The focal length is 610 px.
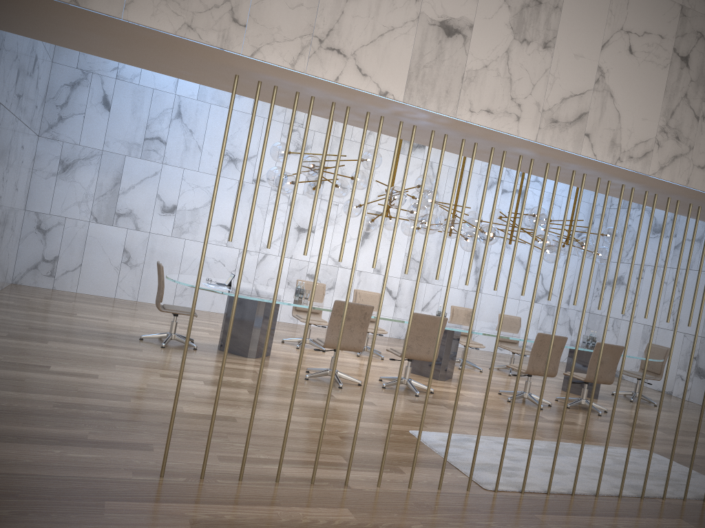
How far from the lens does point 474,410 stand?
7202 millimetres

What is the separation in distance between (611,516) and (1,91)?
7504 millimetres

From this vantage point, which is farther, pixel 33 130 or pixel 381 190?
pixel 381 190

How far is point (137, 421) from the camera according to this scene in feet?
15.0

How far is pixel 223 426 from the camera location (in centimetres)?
483

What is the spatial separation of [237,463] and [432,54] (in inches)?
116

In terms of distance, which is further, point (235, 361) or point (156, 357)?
point (235, 361)

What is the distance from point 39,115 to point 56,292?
2897 mm

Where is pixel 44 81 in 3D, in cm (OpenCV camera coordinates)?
(-491, -291, 972)

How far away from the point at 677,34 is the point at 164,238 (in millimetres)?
8774

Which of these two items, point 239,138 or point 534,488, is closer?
point 534,488

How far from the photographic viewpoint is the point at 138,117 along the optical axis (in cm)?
1065

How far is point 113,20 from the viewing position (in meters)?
3.21

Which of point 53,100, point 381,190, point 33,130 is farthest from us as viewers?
point 381,190

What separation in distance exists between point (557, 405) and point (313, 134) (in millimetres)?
6608

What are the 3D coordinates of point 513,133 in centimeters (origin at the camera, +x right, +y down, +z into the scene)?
(106, -86, 401)

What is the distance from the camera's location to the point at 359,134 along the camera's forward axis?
475 inches

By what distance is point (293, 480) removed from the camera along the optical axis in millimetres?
4008

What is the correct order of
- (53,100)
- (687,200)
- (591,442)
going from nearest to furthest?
(687,200) < (591,442) < (53,100)

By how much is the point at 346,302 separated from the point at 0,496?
216 centimetres

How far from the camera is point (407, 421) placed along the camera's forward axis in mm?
6069

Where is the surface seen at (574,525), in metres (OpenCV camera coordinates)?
(1.51, 1.78, 4.15)

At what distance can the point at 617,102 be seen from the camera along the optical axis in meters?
4.28
